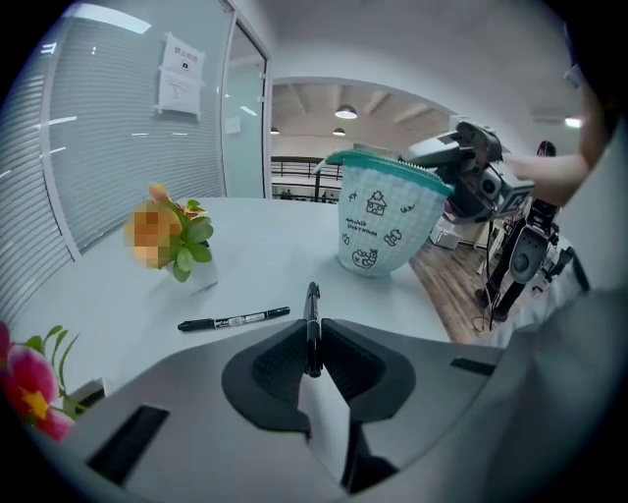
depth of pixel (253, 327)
15.5 centimetres.
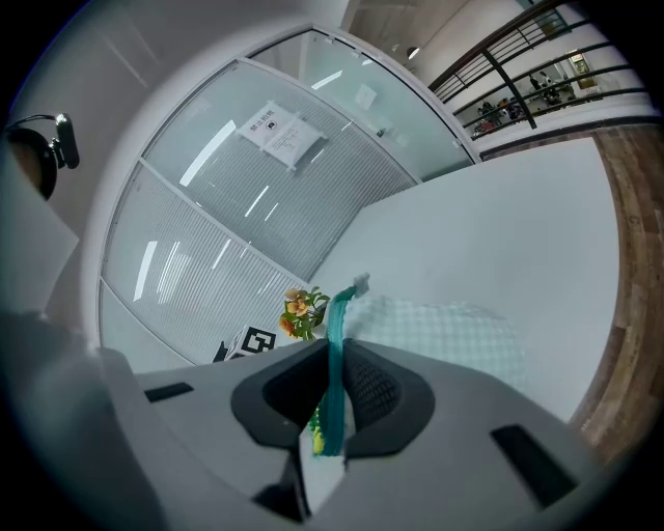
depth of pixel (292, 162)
85.2 centimetres.
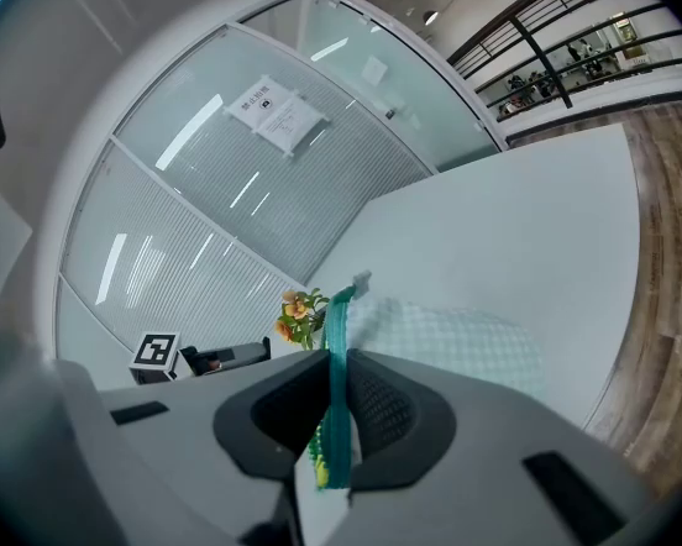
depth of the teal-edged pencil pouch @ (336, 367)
10.4 centimetres.
